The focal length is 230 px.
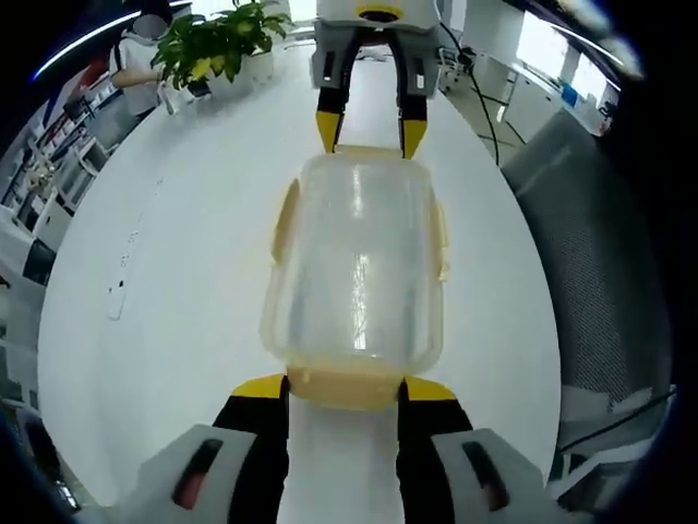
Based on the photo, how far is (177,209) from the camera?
0.888ft

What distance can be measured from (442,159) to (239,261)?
1.013ft

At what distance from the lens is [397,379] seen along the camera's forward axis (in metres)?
0.10

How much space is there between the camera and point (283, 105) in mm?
392

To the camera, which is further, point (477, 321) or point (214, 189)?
point (214, 189)

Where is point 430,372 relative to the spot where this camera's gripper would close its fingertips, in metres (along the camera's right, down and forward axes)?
(0.076, 0.040, 0.054)

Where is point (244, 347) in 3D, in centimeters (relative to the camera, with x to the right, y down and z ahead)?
(-9.4, 7.2, 19.1)

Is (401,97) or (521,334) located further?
(521,334)

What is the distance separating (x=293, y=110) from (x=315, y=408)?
1.599ft

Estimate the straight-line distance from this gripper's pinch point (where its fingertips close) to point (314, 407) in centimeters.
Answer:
8.1

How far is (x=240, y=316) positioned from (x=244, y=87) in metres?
0.61

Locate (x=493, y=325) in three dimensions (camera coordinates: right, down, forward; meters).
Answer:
(0.148, 0.056, 0.193)

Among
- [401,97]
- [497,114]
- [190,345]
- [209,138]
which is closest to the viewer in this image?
[401,97]

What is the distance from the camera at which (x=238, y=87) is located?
426 millimetres

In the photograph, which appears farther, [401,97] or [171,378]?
[171,378]

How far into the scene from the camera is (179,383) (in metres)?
0.17

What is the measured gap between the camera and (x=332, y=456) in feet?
0.48

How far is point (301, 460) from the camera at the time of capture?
146mm

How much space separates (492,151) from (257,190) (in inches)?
86.87

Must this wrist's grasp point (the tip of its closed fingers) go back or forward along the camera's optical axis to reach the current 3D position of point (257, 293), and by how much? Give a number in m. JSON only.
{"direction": "forward", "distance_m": 0.089}

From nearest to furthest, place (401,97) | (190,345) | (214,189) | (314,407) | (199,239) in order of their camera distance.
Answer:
(401,97) < (314,407) < (190,345) < (199,239) < (214,189)

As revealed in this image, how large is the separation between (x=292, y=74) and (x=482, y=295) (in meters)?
0.76

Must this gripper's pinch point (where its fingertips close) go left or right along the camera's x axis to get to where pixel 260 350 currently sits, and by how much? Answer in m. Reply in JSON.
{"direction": "left", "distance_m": 0.075}

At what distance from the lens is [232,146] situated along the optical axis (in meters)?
0.33

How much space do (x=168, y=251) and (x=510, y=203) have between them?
0.48 metres

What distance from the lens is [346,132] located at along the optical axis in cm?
32.7

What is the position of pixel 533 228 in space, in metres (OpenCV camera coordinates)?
(0.278, -0.061, 0.254)
